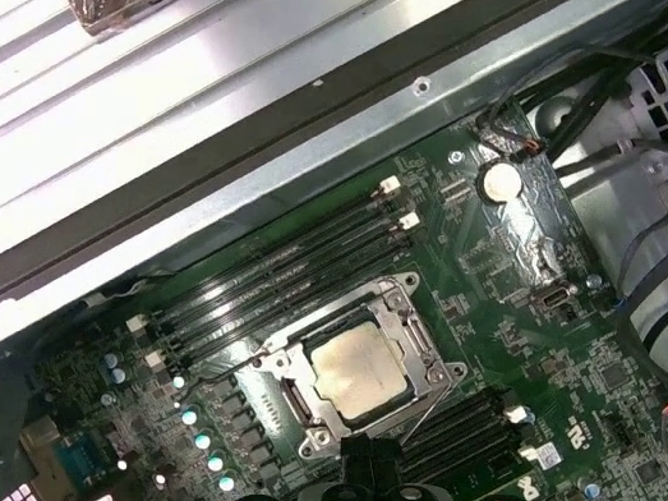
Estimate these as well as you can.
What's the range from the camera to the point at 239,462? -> In camera coordinates, the point at 239,462 has a depth of 27.7cm.
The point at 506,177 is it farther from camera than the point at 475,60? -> yes
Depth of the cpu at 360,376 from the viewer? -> The cpu at 360,376 sits 26.8cm from the camera.
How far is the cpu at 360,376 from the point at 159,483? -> The real-world distance between the cpu at 360,376 and the point at 159,483 is approximately 12.7cm.
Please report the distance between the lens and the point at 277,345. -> In this image, the depth of the point at 277,345 is roughly 27.5cm.
